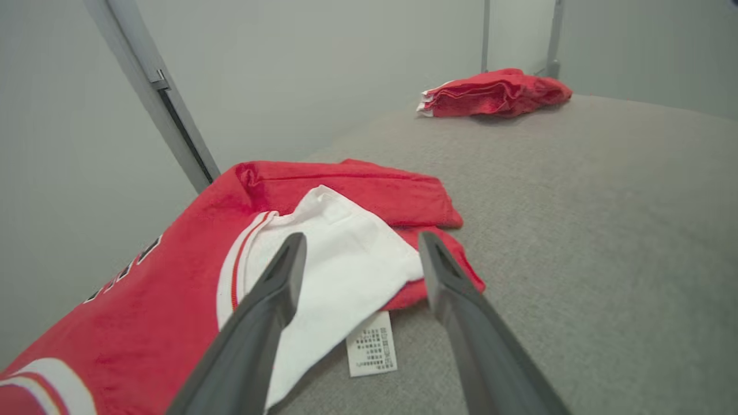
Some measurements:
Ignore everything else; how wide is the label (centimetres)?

Around 2.6cm.

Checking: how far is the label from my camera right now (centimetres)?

Around 15.0cm.

